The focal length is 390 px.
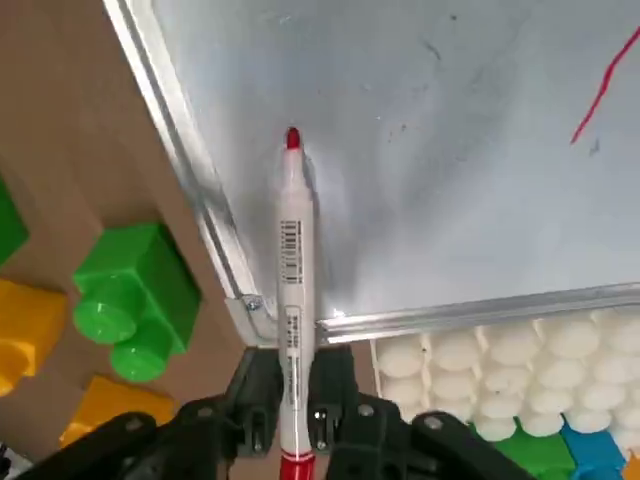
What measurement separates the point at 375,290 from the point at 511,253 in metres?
0.066

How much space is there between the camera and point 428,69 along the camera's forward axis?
0.432 feet

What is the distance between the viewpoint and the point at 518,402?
0.804ft

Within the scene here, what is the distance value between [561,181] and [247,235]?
135 mm

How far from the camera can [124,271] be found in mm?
171

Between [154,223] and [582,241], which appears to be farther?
[154,223]

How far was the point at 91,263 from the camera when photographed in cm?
17.8

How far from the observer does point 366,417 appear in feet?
0.325

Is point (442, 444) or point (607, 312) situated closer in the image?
point (442, 444)

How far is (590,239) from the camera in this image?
17.6 centimetres

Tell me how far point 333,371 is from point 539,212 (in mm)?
114

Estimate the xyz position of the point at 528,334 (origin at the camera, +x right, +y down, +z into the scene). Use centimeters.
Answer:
(10.9, 4.8, 20.3)

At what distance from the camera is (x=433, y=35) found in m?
0.125

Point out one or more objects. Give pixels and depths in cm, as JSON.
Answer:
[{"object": "red stroke", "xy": [600, 95], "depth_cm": 13.7}, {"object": "whiteboard", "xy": [440, 150], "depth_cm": 15.0}, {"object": "pen", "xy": [291, 281], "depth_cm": 12.5}]

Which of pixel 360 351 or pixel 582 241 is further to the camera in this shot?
pixel 360 351

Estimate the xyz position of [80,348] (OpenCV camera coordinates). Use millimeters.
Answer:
(-167, 72, 264)

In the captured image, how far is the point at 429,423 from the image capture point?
0.096m

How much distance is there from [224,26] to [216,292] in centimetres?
15.0
